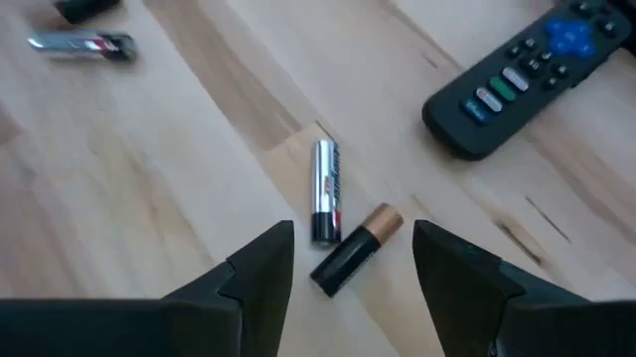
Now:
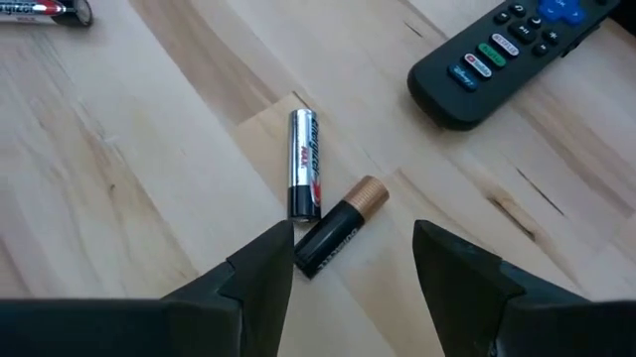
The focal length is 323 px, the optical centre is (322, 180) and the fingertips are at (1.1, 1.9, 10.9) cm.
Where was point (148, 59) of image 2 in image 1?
[185, 90]
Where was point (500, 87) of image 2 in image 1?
[509, 121]
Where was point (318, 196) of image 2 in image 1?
[338, 222]
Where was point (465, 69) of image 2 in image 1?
[476, 104]
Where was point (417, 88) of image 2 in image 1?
[432, 122]
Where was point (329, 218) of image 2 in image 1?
[348, 242]
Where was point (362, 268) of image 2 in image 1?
[379, 288]
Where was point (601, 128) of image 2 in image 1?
[610, 158]
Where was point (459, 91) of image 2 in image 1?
[471, 125]
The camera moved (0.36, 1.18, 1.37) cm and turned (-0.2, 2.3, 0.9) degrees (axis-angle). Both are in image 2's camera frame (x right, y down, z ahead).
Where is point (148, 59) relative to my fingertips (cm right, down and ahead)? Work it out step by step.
Match in image 1: (185, 90)
Lens distortion: small
With the camera's turn undone = (185, 90) rotated by (0.2, -2.3, -0.9) degrees = (168, 89)
Disparity in y = 89 - 59 = 30 px
Pixels from centre = 89 - 180 = -91 px
Depth = (focal length × move down - pixels from centre × move ahead) / disparity = (323 × 1.18 - (-91) × 1.37) / 30 = (381.14 - (-124.67)) / 30 = 505.81 / 30 = 16.9 cm
Right of the camera = (x - centre x) × depth / focal length = (148 - 322) × 16.9 / 323 = -9.1 cm
Down from the camera = (y - centre y) × depth / focal length = (59 - 180) × 16.9 / 323 = -6.3 cm
Offset = (right, down, depth) - fingertips = (-9.1, -6.3, 16.9) - (1.1, 1.9, 10.9) = (-10.2, -8.2, 6.0) cm
Between the fingers? no
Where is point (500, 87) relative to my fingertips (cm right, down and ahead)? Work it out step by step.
Match in image 1: (509, 121)
Lens distortion: small
With the camera's turn undone = (509, 121) rotated by (0.2, -2.3, -0.9) degrees = (491, 118)
Disparity in y = 118 - 87 = 31 px
Pixels from centre = 118 - 180 = -62 px
Depth = (focal length × move down - pixels from centre × move ahead) / disparity = (323 × 1.18 - (-62) × 1.37) / 31 = (381.14 - (-84.94)) / 31 = 466.08 / 31 = 15.0 cm
Right of the camera = (x - centre x) × depth / focal length = (500 - 322) × 15.0 / 323 = 8.3 cm
Down from the camera = (y - centre y) × depth / focal length = (87 - 180) × 15.0 / 323 = -4.3 cm
Offset = (right, down, depth) - fingertips = (8.3, -4.3, 15.0) - (1.1, 1.9, 10.9) = (7.2, -6.2, 4.1) cm
Between the fingers? no
